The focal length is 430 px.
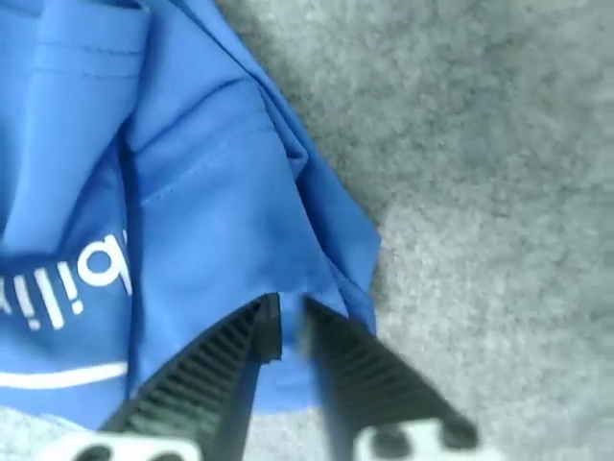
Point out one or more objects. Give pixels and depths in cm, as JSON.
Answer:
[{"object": "blue shirt", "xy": [191, 191], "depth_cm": 13.6}, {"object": "grey mat", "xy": [500, 191], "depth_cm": 15.4}]

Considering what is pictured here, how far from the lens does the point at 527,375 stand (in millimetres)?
175

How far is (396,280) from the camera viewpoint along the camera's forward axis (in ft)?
0.550

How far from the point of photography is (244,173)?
0.129 metres

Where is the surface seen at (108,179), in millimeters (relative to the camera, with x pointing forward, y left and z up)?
(135, 61, 16)

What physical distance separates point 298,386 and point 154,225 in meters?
0.068

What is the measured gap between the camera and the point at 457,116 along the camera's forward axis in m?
0.148

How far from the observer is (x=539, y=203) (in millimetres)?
154

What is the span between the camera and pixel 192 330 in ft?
0.421

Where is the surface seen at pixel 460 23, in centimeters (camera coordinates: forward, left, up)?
(14.0, -5.0, 6.7)

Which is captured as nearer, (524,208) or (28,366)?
(28,366)

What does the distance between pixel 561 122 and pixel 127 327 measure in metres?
0.154

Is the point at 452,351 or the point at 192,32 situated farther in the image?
the point at 452,351

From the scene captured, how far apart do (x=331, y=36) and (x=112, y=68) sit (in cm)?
7.0

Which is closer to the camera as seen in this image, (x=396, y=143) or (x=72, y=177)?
(x=72, y=177)

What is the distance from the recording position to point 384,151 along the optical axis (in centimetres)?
15.3

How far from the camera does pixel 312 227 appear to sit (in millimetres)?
137

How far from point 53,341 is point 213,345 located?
4.9 centimetres
